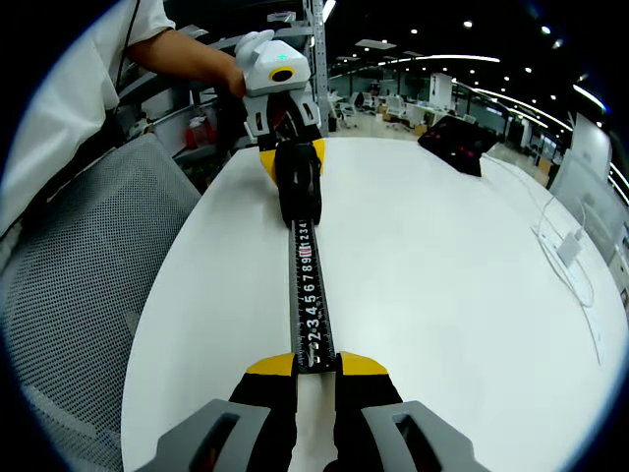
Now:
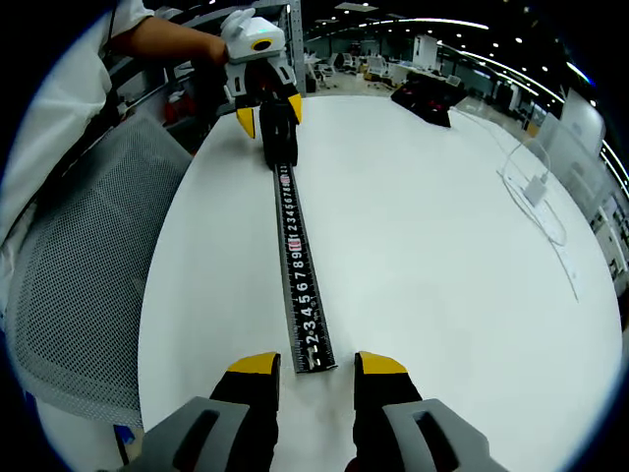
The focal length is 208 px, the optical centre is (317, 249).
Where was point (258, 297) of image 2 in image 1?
hidden
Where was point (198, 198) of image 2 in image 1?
[198, 249]
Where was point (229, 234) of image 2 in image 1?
[230, 308]
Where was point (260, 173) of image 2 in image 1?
[276, 224]
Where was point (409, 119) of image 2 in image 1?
[437, 166]
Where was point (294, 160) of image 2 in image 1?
[316, 218]
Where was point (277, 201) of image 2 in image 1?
[293, 272]
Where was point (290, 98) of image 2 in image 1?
[314, 142]
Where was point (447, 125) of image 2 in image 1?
[478, 174]
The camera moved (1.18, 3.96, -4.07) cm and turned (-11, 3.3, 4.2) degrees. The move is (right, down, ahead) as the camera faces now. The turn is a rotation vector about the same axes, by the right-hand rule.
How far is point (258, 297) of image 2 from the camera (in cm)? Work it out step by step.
Match in image 1: hidden, so can't triangulate
Estimated depth: about 16.1 cm
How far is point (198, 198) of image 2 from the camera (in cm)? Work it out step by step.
Match in image 1: (198, 249)
Lens distortion: too large to triangulate
Estimated depth: about 23.8 cm
